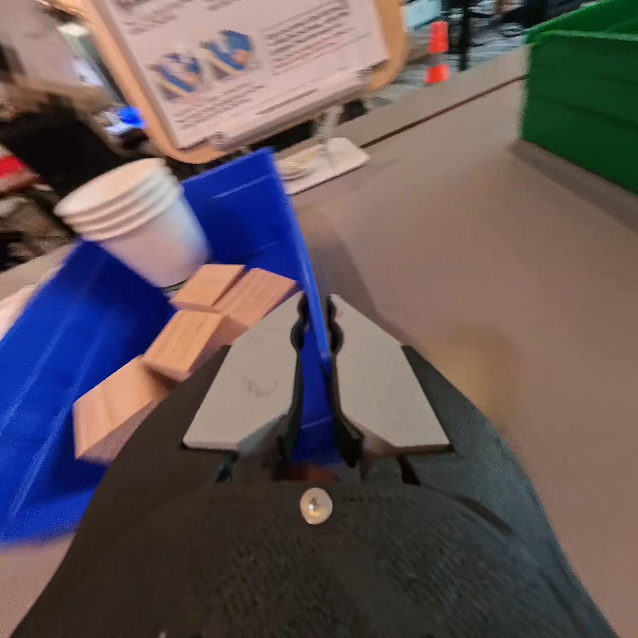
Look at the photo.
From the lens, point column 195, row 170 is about 90.9 in away.
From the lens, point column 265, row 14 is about 11.8 in away.
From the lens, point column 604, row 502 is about 4.9 in away.
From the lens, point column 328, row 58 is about 12.7 in away.
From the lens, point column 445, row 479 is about 2.3 in away.
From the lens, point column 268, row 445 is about 2.7 in away.
